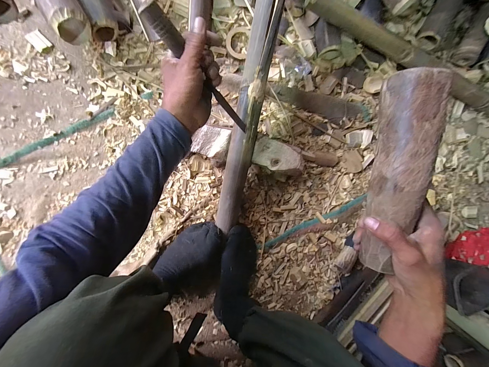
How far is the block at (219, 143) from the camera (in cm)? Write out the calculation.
Opposite edges: (192, 142), (303, 159)
Real size ≈ 27.8 cm
Size in pixels = √((303 − 192)² + (159 − 142)²) = 112 px
Focal length ≈ 210 px
Distance = focal length × real size ÷ size in pixels = 210 × 27.8 ÷ 112 = 52.1 cm
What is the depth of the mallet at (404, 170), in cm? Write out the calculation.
Opposite edges: (418, 66), (390, 273)
Real size ≈ 26.3 cm
Size in pixels = √((418 − 390)² + (273 − 66)²) = 209 px
Distance = focal length × real size ÷ size in pixels = 210 × 26.3 ÷ 209 = 26.4 cm
